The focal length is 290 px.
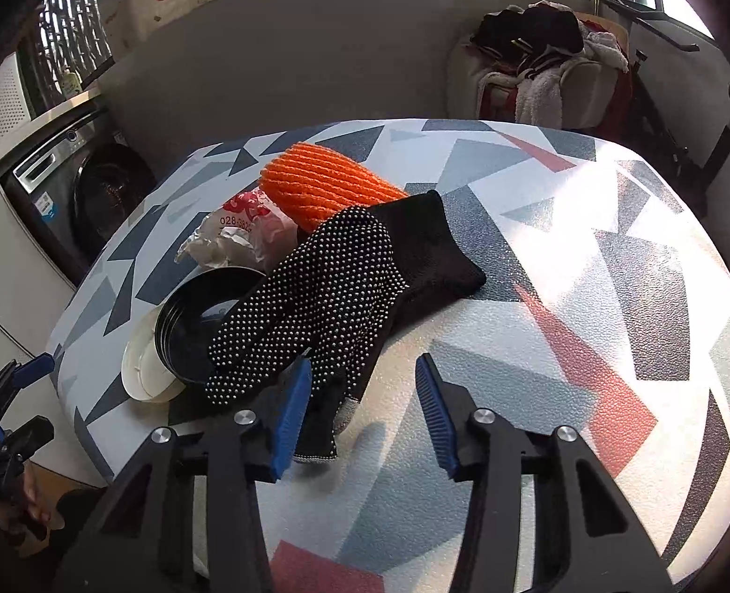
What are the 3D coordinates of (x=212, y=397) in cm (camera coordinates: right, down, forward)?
(-7.7, 5.1, 12.4)

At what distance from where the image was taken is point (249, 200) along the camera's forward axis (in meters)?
0.213

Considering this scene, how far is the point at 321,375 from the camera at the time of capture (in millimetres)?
135

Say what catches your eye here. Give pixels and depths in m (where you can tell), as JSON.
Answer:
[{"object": "orange net", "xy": [322, 184]}, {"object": "glove", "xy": [326, 296], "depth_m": 0.145}, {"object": "black lid", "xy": [190, 320], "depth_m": 0.178}, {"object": "washing machine", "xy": [82, 189]}]

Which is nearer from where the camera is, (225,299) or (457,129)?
(225,299)

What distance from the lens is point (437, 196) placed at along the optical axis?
183 mm

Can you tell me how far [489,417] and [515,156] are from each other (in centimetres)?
31.6

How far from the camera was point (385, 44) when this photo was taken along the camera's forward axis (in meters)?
0.754

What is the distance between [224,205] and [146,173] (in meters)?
1.026

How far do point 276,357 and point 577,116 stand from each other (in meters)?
0.934

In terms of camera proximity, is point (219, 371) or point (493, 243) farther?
point (493, 243)

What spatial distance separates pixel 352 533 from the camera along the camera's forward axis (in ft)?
0.340

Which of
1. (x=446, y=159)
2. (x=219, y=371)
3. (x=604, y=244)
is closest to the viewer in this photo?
(x=219, y=371)

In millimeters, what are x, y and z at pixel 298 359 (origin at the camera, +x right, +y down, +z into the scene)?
(-27, 26, 114)

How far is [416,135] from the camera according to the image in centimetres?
34.8

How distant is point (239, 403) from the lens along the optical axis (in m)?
0.130

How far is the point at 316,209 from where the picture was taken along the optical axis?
0.172 metres

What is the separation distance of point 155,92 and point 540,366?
1326mm
